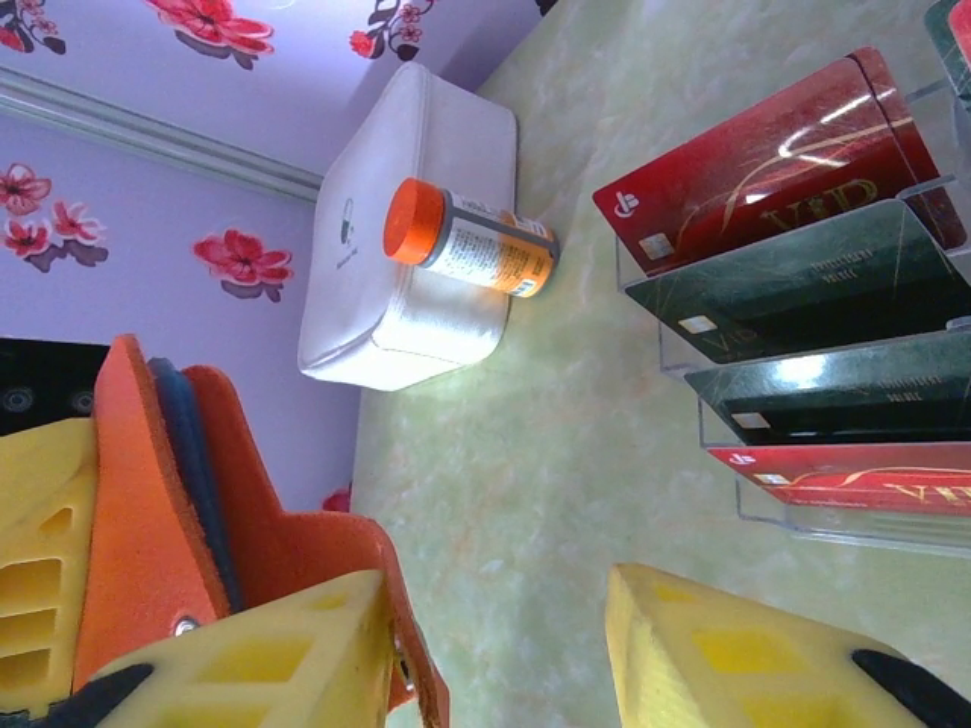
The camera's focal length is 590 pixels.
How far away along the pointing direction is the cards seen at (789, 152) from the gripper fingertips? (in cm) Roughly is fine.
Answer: 9 centimetres ahead.
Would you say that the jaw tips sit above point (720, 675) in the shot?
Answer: Yes.
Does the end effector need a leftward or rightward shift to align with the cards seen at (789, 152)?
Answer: Right, no doubt.
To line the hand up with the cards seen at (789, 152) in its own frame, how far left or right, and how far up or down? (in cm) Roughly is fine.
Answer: Move 8 centimetres to the right and 6 centimetres up.
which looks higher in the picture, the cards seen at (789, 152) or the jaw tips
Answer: In the picture, the cards seen at (789, 152) appears higher than the jaw tips.
